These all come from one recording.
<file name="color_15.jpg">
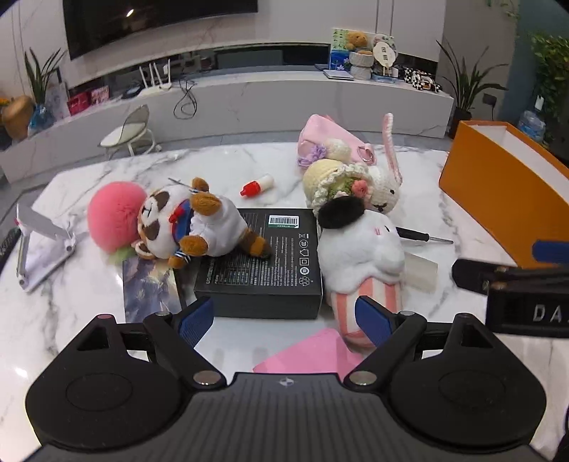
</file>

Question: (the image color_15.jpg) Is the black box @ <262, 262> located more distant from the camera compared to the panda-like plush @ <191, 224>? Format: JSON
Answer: {"answer": true}

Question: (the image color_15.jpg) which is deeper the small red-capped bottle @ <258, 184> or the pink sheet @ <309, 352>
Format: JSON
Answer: {"answer": "small red-capped bottle"}

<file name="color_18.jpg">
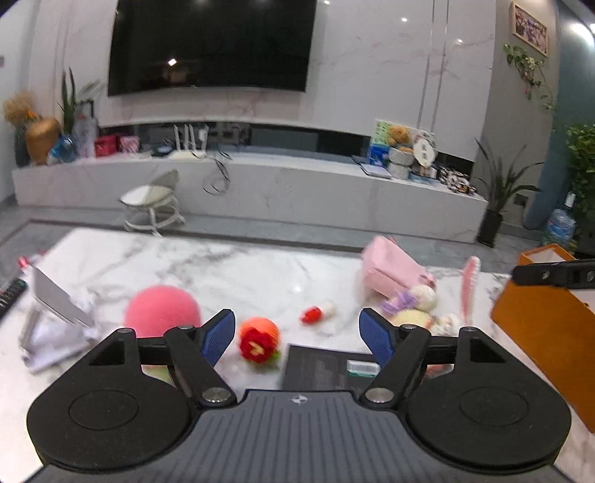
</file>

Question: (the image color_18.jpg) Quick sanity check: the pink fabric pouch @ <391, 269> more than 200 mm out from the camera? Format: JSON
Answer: {"answer": true}

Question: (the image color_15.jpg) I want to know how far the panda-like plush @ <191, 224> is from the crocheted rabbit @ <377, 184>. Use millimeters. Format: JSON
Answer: {"answer_mm": 163}

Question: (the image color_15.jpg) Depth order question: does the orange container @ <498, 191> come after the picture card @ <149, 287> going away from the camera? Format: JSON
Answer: {"answer": true}

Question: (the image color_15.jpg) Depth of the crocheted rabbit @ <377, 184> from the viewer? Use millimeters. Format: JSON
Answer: {"answer_mm": 230}

